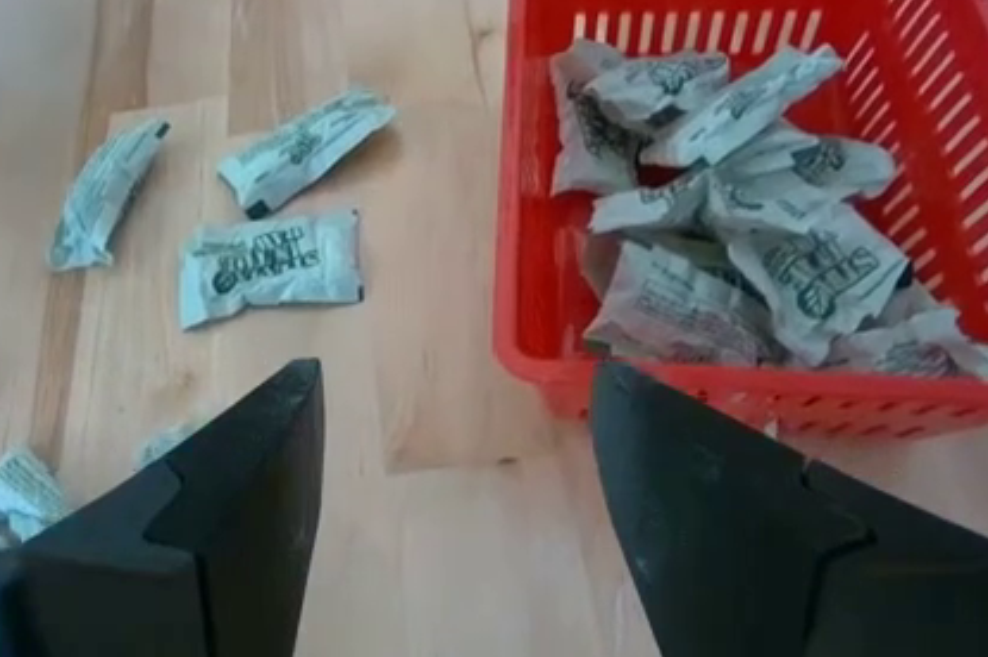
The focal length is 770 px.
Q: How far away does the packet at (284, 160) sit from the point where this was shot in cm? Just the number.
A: 24.1
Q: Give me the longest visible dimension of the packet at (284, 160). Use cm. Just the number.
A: 5.8
